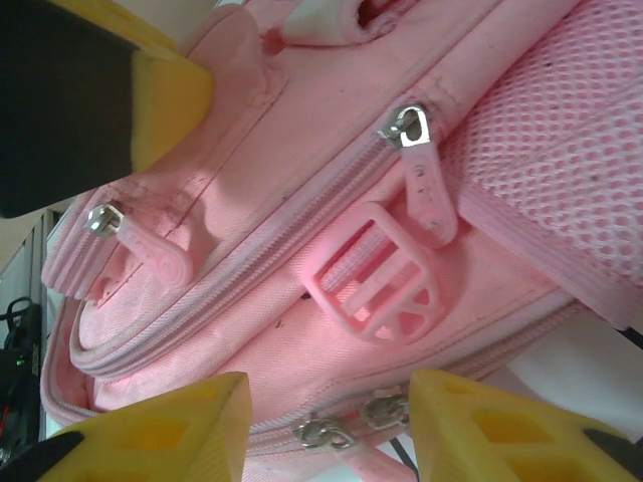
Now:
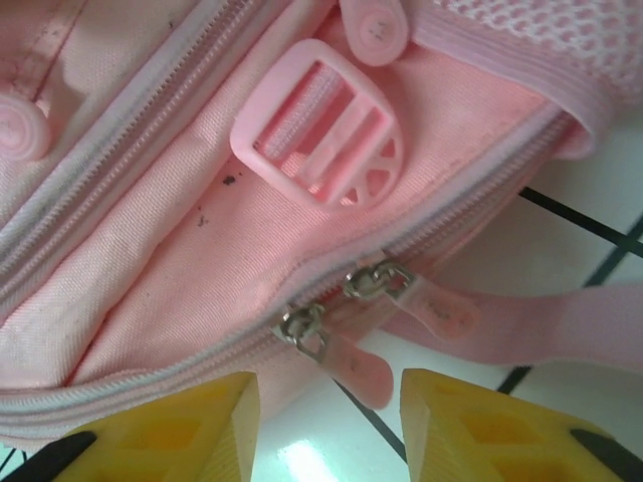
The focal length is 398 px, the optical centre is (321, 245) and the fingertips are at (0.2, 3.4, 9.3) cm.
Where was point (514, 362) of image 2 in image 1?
out of view
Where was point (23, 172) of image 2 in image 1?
[171, 292]
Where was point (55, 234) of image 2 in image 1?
[181, 333]
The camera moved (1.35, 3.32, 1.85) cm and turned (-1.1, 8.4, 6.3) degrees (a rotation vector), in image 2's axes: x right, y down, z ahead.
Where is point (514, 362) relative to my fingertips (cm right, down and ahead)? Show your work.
In image 1: out of view, so can't triangulate
Depth ~ 12.8 cm
Right of the camera = (x - centre x) * depth / focal length = (514 - 321) * 12.8 / 398 = 6.2 cm
Down from the camera = (y - centre y) * depth / focal length = (362 - 245) * 12.8 / 398 = 3.8 cm
Offset = (right, down, depth) - fingertips = (6.2, 3.8, 12.8) - (0.2, 3.4, 9.3) = (6.0, 0.4, 3.5) cm
Is that point where the fingertips would close? no
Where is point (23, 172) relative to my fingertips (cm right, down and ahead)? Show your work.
In image 1: (171, 292)
Lens distortion: small
Corrected for the turn = (171, 292) rotated by (1.1, -8.4, -6.3) degrees = (107, 308)
Disparity in y = 308 - 172 = 136 px
Pixels from centre = 308 - 245 = 63 px
Depth = (focal length * move down - pixels from centre * move ahead) / disparity = (398 * 3.32 - 63 * 1.85) / 136 = (1321.36 - 116.55) / 136 = 1204.81 / 136 = 8.9 cm
Right of the camera = (x - centre x) * depth / focal length = (23 - 321) * 8.9 / 398 = -6.7 cm
Down from the camera = (y - centre y) * depth / focal length = (172 - 245) * 8.9 / 398 = -1.6 cm
Offset = (right, down, depth) - fingertips = (-6.7, -1.6, 8.9) - (0.2, 3.4, 9.3) = (-6.9, -5.0, -0.4) cm
Is that point where the fingertips would close? no
